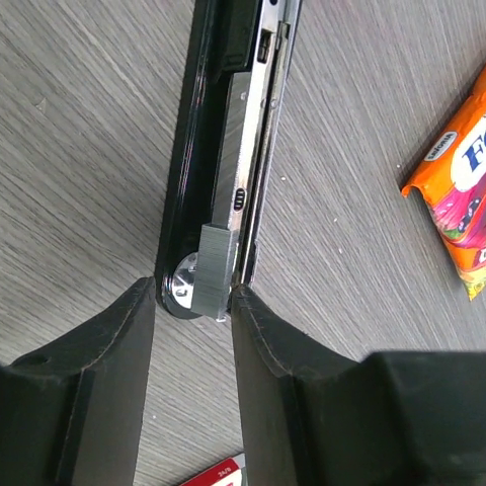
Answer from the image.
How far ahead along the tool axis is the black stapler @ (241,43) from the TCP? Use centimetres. 6.4 cm from the fingertips.
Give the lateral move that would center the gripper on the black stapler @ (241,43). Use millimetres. About 18 mm right.
